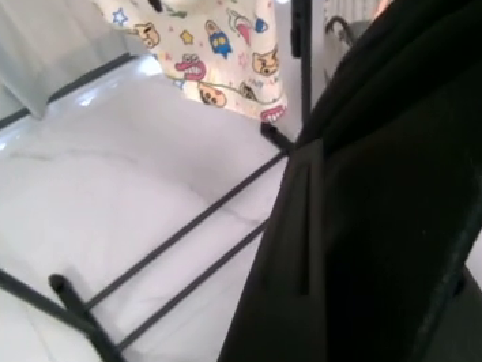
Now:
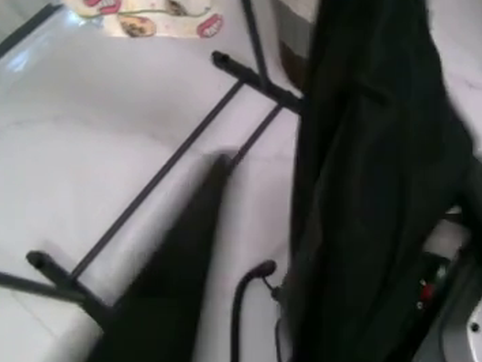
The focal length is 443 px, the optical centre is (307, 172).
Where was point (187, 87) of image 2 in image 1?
[232, 149]
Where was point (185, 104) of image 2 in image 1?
[228, 164]
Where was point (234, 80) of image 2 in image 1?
[277, 151]
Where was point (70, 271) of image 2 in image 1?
[85, 301]
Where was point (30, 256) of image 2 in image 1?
[52, 278]
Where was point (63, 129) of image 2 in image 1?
[111, 165]
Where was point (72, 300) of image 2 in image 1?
[82, 329]
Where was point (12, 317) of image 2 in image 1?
[20, 335]
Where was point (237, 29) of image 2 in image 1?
[292, 108]
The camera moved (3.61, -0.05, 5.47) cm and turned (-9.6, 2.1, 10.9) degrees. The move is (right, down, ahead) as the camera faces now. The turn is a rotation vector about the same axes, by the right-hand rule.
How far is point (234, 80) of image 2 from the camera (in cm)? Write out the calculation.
In image 1: (277, 151)
Lens distortion: small
With the camera's turn undone = (277, 151) rotated by (9.6, -2.1, -10.9) degrees = (249, 83)
Shift in x = 249 − 234 = 15 px
Pixels from centre = 249 − 307 = -58 px
Depth = (focal length × move right − pixels from centre × move ahead) / shift = (443 × 3.61 − (-58) × 5.47) / 15 = (1599.23 − (-317.26)) / 15 = 1916.49 / 15 = 127.8 cm
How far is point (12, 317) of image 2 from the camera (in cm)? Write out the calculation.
In image 1: (20, 335)
Lens distortion: too large to triangulate
Estimated depth ≈ 100.4 cm
